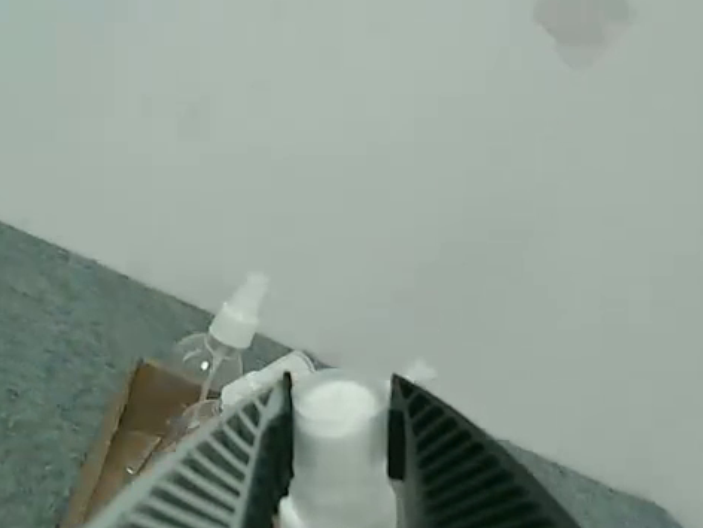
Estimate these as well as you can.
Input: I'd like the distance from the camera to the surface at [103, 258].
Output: That's 0.575 m.
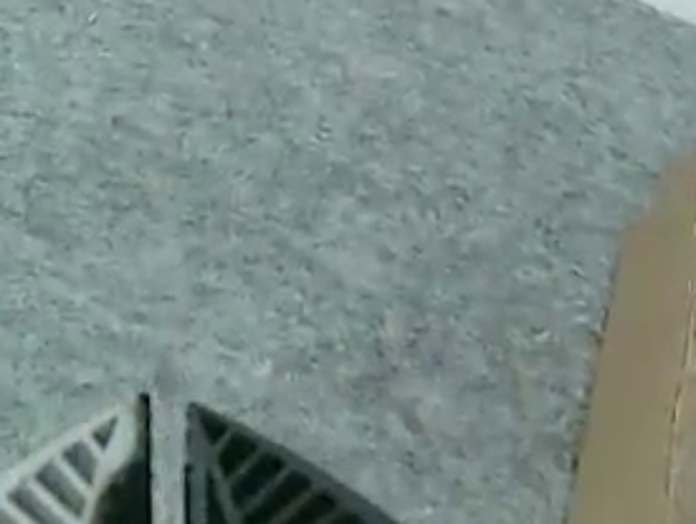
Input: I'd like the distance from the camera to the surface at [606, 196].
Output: That's 0.457 m.
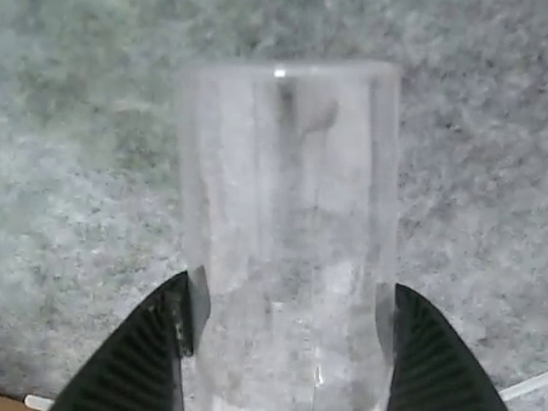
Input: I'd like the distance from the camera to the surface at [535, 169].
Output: That's 0.135 m.
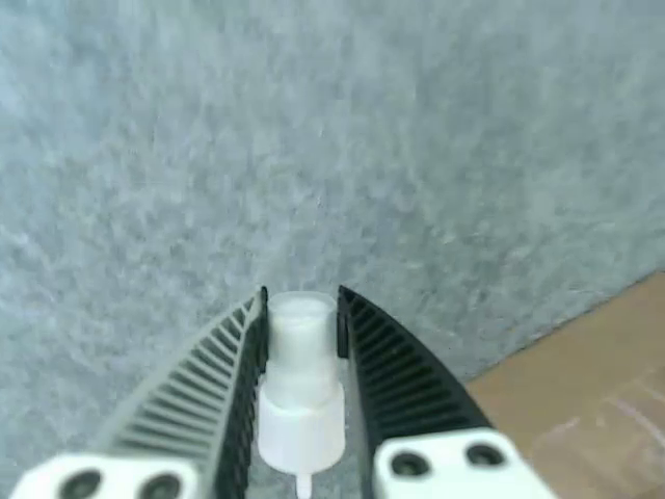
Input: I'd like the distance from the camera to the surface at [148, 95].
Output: That's 0.168 m.
